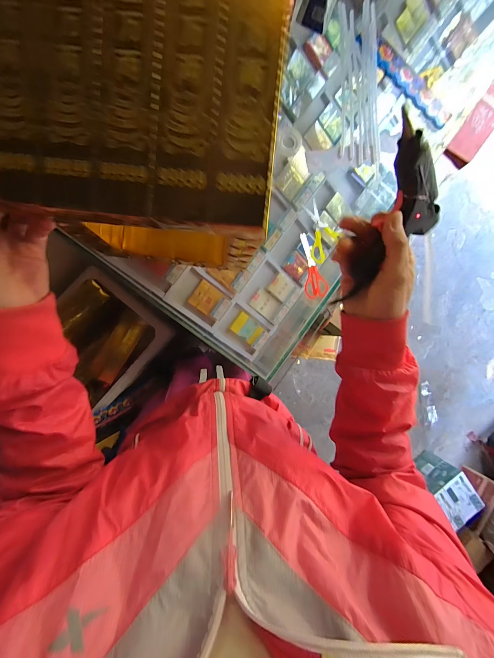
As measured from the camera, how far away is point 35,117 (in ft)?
0.623

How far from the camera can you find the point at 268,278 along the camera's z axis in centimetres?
70.9

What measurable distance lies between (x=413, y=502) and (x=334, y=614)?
18.1cm

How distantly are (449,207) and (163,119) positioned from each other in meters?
1.648

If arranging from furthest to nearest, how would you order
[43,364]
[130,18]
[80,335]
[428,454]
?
1. [428,454]
2. [80,335]
3. [43,364]
4. [130,18]

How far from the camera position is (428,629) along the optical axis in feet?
0.518

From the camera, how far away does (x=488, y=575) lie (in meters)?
1.260

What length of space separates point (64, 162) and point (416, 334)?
5.327 feet

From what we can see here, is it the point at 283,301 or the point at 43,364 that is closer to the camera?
the point at 43,364

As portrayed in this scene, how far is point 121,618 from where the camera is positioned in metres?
0.158

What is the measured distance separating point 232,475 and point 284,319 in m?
0.524

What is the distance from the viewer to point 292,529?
20.1cm

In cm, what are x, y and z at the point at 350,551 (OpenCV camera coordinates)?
(7.7, 16.6, 20.1)

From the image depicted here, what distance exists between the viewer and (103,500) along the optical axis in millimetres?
200

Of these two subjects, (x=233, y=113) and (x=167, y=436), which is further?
(x=167, y=436)

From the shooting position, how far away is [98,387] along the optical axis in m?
0.960

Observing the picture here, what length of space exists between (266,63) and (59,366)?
29.6 cm

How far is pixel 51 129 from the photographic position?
0.192 m

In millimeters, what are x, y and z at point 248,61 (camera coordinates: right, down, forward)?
(1, -181, 182)

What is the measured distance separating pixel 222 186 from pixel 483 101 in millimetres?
1102

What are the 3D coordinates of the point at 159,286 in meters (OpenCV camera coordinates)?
(-0.195, -0.096, 0.603)

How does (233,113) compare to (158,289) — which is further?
(158,289)

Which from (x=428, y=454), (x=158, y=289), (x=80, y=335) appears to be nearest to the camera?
(x=158, y=289)
